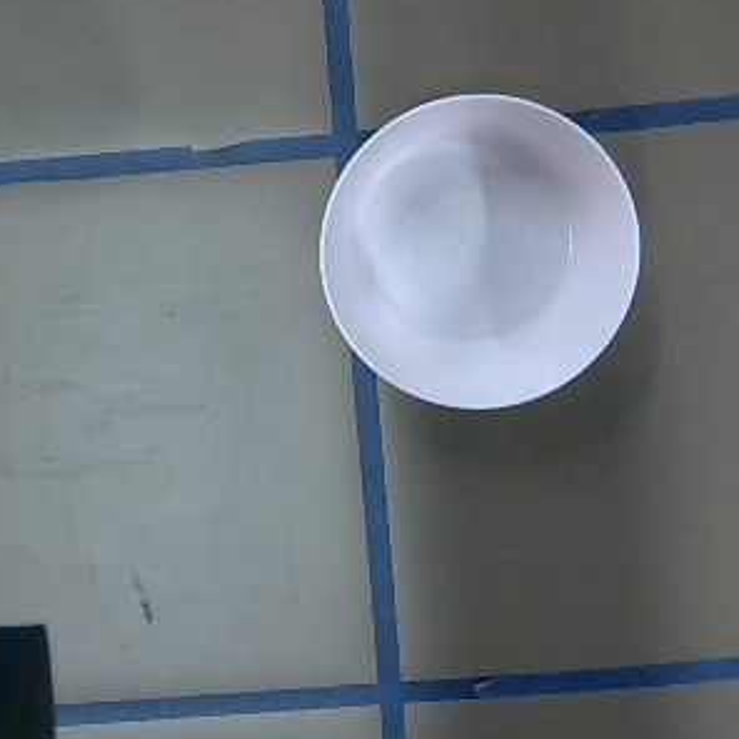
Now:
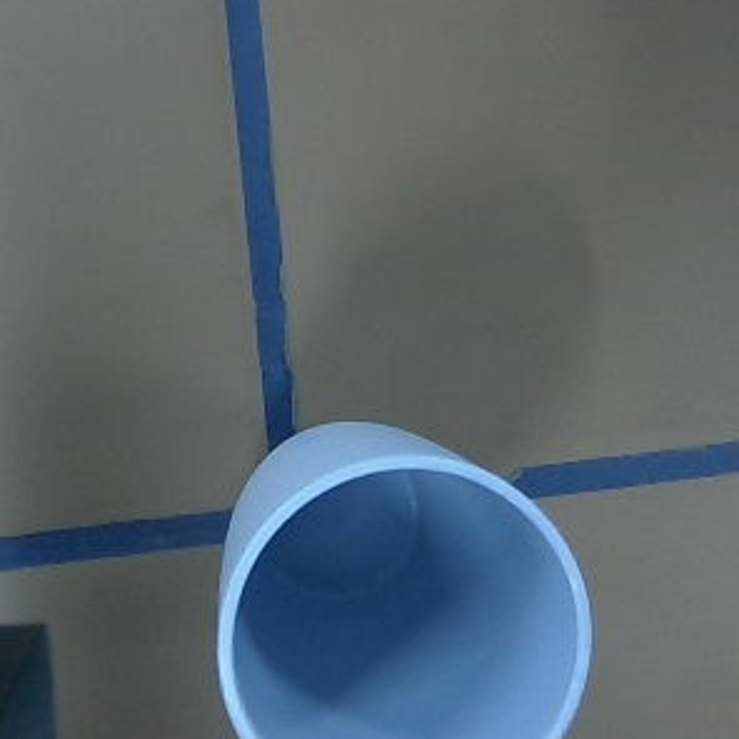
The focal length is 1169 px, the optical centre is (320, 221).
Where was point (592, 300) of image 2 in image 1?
out of view
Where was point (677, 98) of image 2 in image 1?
out of view
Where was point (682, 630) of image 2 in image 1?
out of view
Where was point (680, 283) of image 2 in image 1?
out of view
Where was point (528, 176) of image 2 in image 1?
out of view
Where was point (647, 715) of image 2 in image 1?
out of view
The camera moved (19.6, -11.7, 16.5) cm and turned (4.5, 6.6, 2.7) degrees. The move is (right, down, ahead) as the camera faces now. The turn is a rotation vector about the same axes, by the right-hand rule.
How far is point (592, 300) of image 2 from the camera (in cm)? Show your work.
Match in image 1: out of view, so can't triangulate
Estimated depth ≈ 32.4 cm
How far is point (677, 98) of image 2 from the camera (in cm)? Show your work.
Match in image 1: out of view, so can't triangulate
Estimated depth ≈ 32.2 cm
